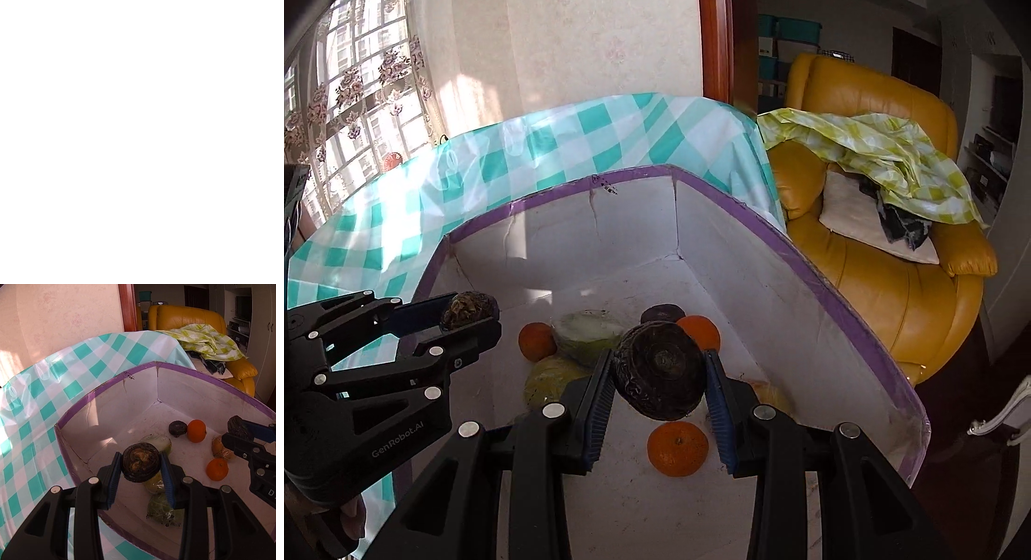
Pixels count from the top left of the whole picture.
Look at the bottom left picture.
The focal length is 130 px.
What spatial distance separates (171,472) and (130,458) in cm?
3.8

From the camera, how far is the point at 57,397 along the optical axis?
1.250 ft

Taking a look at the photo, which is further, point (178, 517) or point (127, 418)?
point (127, 418)

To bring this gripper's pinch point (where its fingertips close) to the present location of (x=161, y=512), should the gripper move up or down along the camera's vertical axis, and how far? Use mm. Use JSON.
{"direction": "down", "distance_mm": 84}

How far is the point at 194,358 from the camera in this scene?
2.978 feet

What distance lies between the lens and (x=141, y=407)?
0.310 metres

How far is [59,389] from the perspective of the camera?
390 millimetres

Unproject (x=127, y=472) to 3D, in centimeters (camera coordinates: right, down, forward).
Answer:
(-0.9, 4.2, 10.4)

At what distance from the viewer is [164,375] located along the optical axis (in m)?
0.275

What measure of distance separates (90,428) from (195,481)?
0.194m

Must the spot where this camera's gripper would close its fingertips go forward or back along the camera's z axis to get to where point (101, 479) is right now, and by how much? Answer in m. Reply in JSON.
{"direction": "back", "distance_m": 0.048}

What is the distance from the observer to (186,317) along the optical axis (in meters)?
0.862

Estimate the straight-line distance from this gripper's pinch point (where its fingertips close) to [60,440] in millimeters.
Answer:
103

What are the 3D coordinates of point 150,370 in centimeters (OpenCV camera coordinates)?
(2.6, -11.1, 26.8)

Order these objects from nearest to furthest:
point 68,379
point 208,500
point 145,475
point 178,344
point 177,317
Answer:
point 208,500
point 145,475
point 178,344
point 68,379
point 177,317

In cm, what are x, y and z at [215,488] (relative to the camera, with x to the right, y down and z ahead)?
(13.7, 11.7, 18.1)

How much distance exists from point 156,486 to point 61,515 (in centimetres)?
14.2

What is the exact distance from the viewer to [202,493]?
0.203 ft

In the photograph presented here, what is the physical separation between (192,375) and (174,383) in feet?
0.167

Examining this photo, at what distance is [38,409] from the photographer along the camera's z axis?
0.361 metres

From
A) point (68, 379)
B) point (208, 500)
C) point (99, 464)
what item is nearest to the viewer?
point (208, 500)

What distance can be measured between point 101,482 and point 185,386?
9.75 inches

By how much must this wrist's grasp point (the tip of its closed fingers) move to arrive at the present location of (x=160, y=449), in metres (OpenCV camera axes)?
(0.033, 0.008, 0.074)

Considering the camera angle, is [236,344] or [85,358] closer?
[85,358]

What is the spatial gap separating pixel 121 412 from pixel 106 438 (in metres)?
0.063

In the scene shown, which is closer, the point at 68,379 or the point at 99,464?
the point at 99,464

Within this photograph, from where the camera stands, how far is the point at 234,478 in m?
0.183
